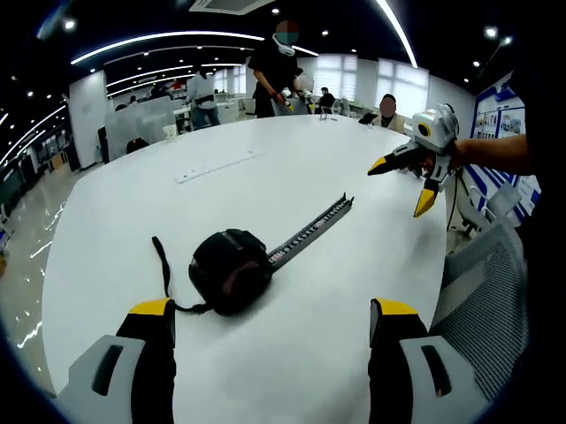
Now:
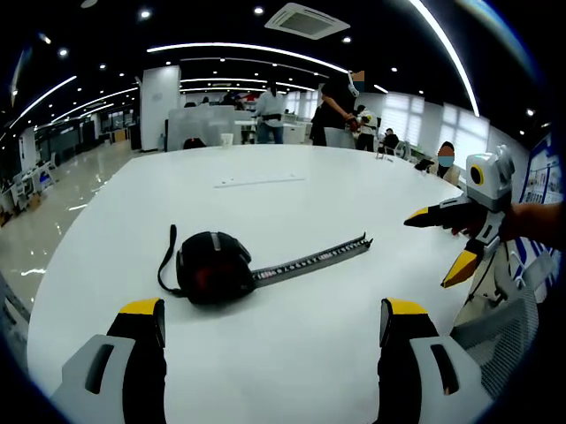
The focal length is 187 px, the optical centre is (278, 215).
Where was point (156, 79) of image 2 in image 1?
[83, 91]
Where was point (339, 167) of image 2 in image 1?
[289, 135]
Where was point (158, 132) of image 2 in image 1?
[94, 144]
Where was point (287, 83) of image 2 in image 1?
[213, 63]
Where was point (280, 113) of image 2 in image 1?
[212, 94]
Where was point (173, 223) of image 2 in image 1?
[154, 234]
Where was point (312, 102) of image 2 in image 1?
[241, 77]
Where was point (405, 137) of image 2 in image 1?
[341, 94]
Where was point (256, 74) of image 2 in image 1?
[180, 61]
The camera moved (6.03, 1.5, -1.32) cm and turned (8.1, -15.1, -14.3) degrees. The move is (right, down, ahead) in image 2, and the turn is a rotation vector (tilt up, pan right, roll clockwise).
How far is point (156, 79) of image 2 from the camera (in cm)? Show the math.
In image 1: (83, 91)
Lens distortion: too large to triangulate
Estimated depth ≈ 276.2 cm
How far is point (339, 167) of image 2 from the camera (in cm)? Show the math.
In image 1: (289, 135)
Lens distortion: too large to triangulate
Estimated depth ≈ 85.1 cm
